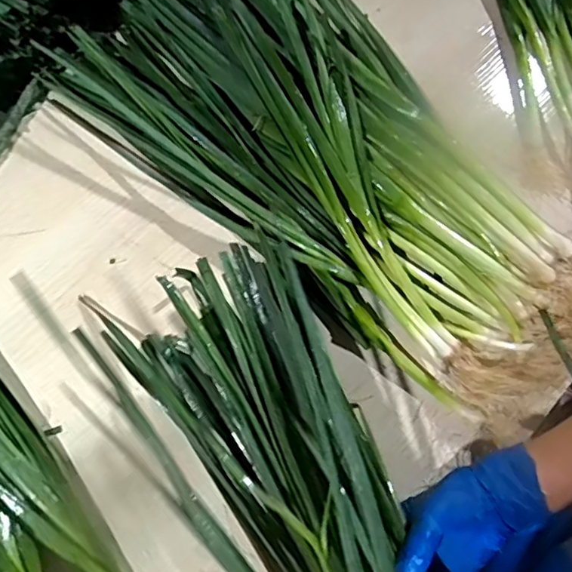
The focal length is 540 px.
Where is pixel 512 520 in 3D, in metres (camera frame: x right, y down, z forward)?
(0.179, 0.182, 0.422)

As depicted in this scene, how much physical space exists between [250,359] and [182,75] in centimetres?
34.3

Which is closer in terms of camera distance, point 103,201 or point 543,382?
point 543,382

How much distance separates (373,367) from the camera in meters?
0.533

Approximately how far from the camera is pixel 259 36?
0.566 metres

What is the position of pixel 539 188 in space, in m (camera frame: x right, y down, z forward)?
(0.288, -0.110, 0.579)

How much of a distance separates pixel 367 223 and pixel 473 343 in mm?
160

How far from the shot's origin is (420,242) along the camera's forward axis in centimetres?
54.4

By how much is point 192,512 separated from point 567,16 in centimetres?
67.7

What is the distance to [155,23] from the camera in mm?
597

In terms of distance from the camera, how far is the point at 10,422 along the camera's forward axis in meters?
0.512

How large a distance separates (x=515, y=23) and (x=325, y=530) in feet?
1.957

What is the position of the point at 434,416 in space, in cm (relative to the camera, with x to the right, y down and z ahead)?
(14.5, 12.6, 52.2)

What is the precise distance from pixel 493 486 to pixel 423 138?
0.346m

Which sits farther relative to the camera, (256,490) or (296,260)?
(296,260)

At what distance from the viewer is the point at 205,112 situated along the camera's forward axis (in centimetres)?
57.5

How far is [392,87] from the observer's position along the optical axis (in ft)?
1.893

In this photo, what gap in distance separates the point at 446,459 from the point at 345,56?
435mm

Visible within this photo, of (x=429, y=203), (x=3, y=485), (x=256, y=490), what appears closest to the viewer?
(x=256, y=490)

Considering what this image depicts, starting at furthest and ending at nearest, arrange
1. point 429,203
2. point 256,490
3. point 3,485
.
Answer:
point 429,203
point 3,485
point 256,490

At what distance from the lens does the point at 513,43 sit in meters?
0.623

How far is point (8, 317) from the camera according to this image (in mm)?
550
